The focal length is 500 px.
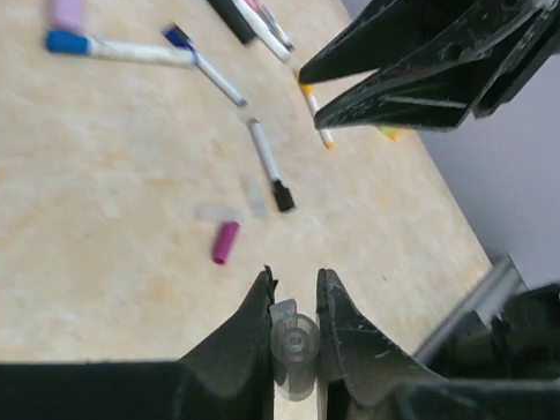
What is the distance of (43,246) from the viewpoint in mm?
331

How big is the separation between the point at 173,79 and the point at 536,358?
0.443 m

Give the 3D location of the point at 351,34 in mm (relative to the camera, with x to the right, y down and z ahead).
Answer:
(37, -90, 255)

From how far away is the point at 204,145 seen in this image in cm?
46.8

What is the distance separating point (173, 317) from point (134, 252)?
0.185 ft

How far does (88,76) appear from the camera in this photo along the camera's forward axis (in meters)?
0.415

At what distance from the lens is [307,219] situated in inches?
20.51

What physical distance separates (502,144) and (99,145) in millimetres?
630

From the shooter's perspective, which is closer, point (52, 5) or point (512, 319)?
point (52, 5)

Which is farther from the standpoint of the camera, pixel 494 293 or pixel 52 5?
pixel 494 293

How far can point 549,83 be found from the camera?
721mm

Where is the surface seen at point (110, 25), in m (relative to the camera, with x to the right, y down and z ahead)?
(-0.153, -0.166, 0.456)

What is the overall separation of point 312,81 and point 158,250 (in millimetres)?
186

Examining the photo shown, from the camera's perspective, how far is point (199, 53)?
506 mm

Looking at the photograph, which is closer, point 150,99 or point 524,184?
point 150,99

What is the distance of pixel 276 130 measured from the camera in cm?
55.2

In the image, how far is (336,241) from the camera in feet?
1.761

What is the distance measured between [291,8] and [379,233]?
34.2 centimetres

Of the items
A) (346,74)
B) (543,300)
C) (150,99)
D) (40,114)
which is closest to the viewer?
(346,74)

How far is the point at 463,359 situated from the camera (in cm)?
54.3

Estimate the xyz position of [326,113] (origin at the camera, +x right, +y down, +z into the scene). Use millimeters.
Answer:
(24, -50, 261)

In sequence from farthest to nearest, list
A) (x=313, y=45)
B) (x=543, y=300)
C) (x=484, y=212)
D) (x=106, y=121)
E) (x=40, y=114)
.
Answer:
(x=484, y=212), (x=313, y=45), (x=543, y=300), (x=106, y=121), (x=40, y=114)

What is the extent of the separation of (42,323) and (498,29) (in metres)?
0.297
